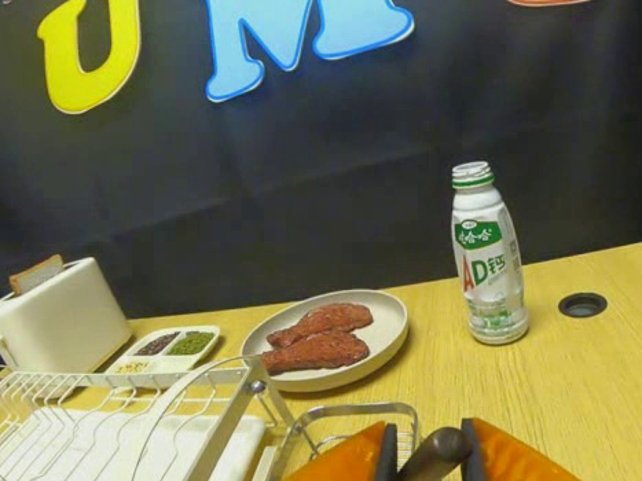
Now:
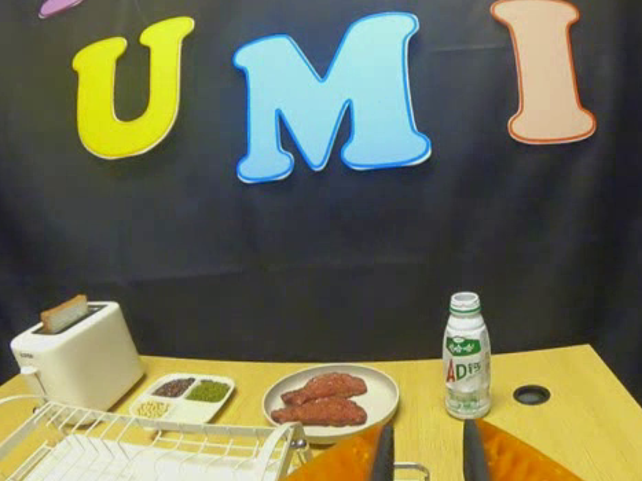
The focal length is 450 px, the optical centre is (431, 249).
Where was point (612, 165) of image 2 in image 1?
[635, 34]
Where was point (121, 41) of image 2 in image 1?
[80, 0]
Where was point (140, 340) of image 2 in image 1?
[127, 300]
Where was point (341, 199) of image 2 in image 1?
[322, 99]
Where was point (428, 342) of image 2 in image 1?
[442, 249]
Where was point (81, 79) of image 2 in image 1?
[46, 45]
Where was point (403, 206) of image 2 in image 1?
[392, 94]
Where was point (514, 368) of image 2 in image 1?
[558, 277]
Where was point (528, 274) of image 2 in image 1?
[557, 158]
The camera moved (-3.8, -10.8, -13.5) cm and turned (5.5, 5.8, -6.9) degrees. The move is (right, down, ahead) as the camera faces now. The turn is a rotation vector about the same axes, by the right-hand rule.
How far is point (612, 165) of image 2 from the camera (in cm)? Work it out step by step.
In image 1: (635, 34)
Lens distortion: too large to triangulate
Depth by eye ≈ 72.2 cm
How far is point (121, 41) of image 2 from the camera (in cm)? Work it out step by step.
In image 1: (80, 0)
Lens distortion: too large to triangulate
Depth by eye ≈ 64.9 cm
